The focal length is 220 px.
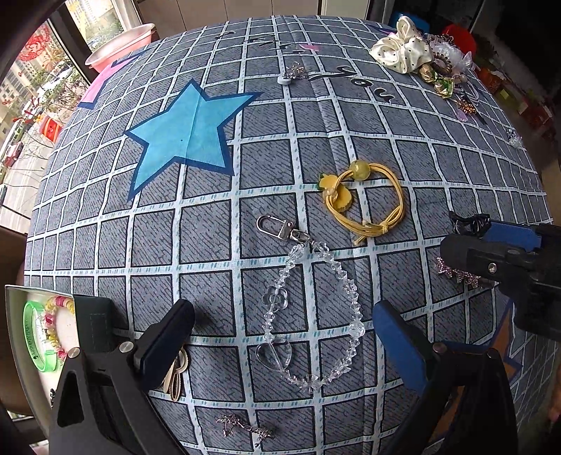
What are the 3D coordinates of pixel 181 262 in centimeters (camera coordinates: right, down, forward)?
(-6.1, 1.4, 12.0)

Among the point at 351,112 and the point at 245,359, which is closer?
the point at 245,359

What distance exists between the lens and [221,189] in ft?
0.425

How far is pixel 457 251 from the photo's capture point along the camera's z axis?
0.291 ft

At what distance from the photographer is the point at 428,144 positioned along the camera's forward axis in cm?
13.9

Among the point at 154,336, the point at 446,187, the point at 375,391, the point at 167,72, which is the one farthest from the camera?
the point at 167,72

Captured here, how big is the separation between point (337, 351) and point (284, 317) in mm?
36

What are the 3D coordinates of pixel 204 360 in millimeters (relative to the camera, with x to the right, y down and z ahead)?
(-45, 70, 105)

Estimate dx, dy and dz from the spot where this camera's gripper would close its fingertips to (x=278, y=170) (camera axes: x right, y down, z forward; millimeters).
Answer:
(-2, -79, 3)

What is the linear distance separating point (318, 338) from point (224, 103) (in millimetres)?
187

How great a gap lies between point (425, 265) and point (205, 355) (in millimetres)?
145

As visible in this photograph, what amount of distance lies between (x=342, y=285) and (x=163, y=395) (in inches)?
5.38

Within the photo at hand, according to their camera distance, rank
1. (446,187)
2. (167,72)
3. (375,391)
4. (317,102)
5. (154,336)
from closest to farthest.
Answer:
(154,336) → (375,391) → (446,187) → (317,102) → (167,72)

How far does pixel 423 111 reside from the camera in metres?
0.151

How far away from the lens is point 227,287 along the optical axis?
0.378ft

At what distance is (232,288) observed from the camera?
0.377 feet

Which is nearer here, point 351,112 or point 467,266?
point 467,266

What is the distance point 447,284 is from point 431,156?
101 millimetres

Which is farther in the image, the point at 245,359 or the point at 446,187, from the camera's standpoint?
the point at 446,187

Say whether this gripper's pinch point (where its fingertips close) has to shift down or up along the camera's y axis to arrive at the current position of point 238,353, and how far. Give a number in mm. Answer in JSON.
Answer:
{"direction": "down", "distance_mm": 29}

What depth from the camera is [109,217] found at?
0.420ft

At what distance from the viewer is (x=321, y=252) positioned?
12.0 centimetres

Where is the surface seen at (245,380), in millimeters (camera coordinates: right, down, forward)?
(-21, 80, 103)

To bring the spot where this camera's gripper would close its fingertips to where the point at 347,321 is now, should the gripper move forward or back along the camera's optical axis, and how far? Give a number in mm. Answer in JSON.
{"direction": "back", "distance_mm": 20}

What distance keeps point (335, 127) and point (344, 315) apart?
0.421 feet

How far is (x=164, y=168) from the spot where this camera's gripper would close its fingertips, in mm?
123

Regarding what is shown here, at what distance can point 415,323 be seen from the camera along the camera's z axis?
0.109 metres
